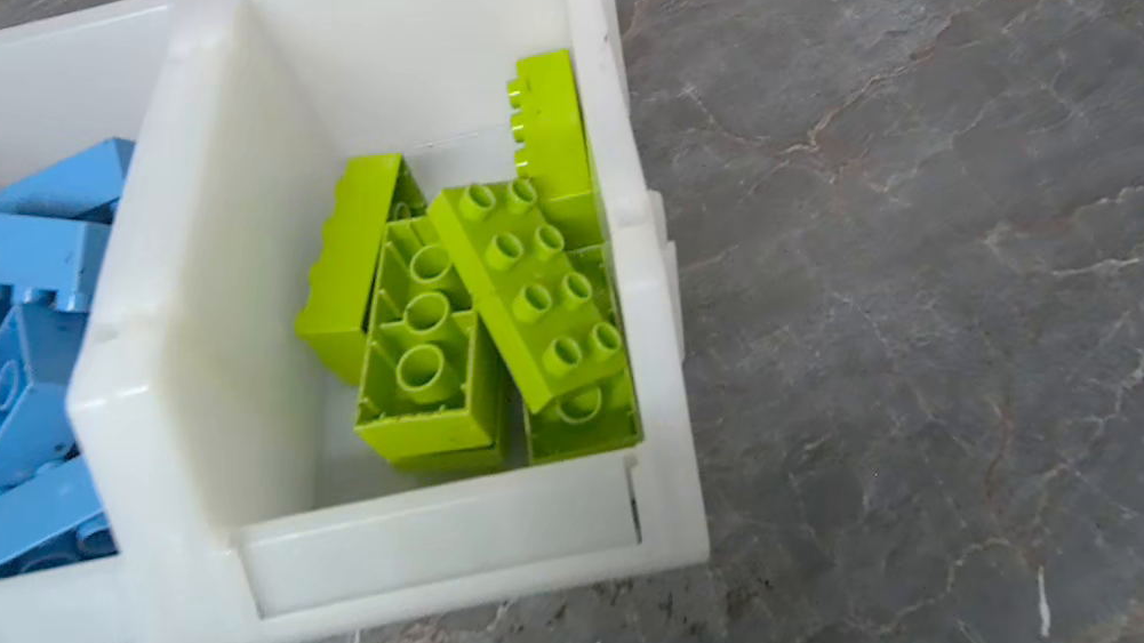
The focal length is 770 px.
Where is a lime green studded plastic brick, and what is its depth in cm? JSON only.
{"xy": [375, 193], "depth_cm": 24.4}
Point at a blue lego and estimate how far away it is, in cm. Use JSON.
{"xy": [9, 432], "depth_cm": 20.2}
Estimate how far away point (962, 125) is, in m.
0.269
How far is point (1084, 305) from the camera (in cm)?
22.7
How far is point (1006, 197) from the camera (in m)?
0.251
